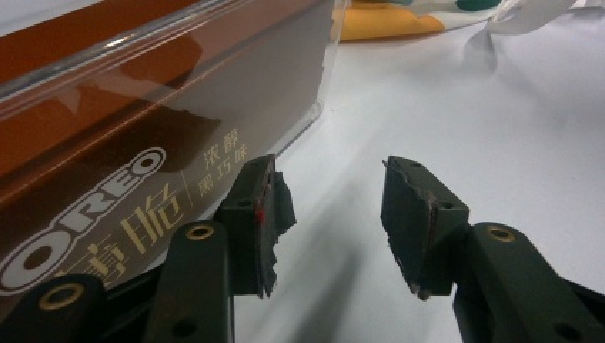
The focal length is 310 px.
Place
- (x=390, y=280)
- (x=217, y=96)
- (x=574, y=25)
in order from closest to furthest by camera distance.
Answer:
(x=217, y=96)
(x=390, y=280)
(x=574, y=25)

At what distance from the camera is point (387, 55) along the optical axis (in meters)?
0.204

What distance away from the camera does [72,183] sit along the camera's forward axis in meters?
0.061

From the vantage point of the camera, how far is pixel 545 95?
196 mm

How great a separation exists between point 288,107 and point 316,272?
0.065 m

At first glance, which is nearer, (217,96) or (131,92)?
(131,92)

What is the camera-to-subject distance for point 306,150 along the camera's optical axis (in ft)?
0.478

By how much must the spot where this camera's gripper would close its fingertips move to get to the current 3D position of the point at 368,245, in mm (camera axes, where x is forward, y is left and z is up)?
(8, -16, -22)

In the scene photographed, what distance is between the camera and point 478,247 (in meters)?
0.063

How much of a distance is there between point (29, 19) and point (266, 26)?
18.8 centimetres

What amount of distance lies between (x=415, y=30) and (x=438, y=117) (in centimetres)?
7.4

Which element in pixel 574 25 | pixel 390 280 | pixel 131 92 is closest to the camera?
pixel 131 92

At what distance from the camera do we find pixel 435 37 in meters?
0.226

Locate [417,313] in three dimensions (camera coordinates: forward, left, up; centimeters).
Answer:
(10.7, -4.0, -4.9)

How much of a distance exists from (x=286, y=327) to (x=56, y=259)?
0.217 ft

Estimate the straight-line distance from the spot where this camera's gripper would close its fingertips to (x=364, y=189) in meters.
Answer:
0.029

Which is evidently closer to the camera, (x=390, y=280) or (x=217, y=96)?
(x=217, y=96)

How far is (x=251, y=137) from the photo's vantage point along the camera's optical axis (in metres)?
0.110

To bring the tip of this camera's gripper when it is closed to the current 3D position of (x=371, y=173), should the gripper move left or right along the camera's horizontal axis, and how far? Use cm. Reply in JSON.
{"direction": "right", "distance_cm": 2.2}

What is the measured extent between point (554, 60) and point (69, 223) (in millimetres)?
298

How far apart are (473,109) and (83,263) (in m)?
0.195

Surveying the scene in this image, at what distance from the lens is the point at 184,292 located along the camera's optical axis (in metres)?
0.052

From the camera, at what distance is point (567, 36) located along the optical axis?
0.822 feet

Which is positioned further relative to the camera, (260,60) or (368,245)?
(368,245)

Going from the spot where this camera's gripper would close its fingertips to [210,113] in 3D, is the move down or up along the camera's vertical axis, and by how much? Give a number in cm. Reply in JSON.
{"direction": "up", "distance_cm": 2.3}

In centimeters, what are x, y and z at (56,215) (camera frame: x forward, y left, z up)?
(6.1, 4.9, -0.9)

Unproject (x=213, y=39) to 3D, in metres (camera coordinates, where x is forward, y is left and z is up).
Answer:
(0.077, 0.022, 0.033)
